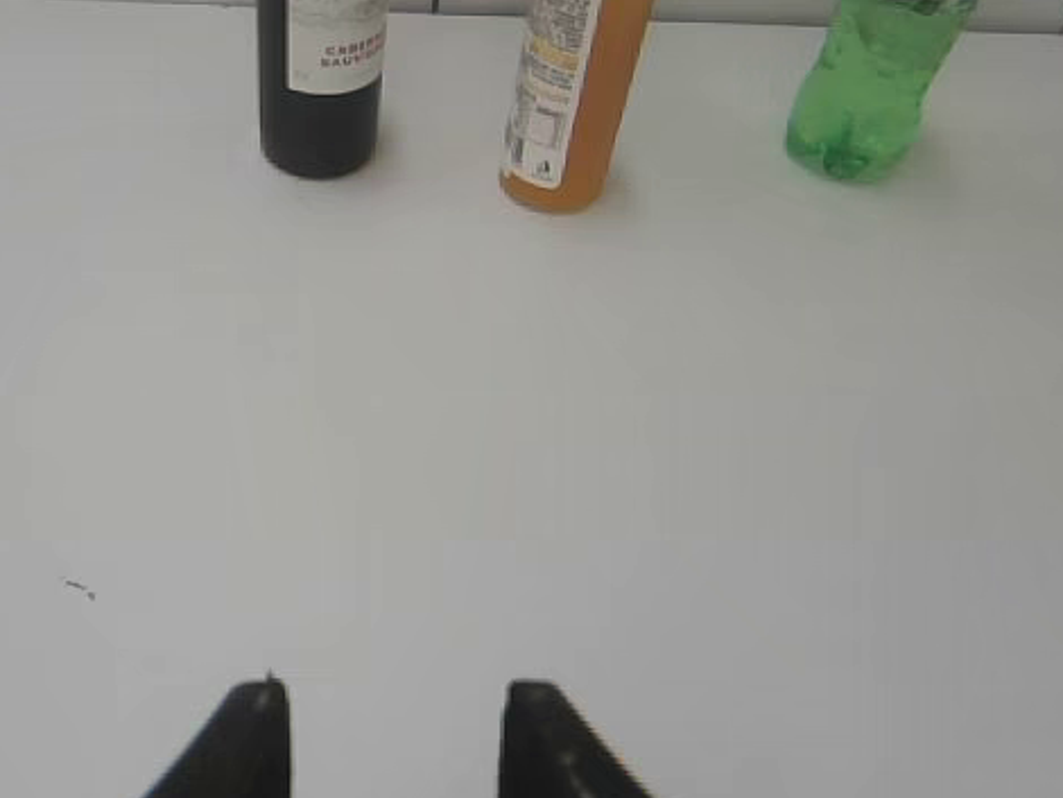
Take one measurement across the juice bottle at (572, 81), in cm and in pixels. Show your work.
Real size ≈ 4.9 cm
Opposite edges: (516, 70), (627, 92)
Size in pixels = √((627 − 516)² + (92 − 70)²) = 113 px
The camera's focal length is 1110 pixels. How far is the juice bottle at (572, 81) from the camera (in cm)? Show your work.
Depth = focal length × real size / size in pixels = 1110 × 4.9 / 113 = 48.1 cm
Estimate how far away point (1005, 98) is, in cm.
64.1
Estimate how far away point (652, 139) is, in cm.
58.1
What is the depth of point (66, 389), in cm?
43.5
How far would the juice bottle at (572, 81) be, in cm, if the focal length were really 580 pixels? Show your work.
Depth = focal length × real size / size in pixels = 580 × 4.9 / 113 = 25.2 cm
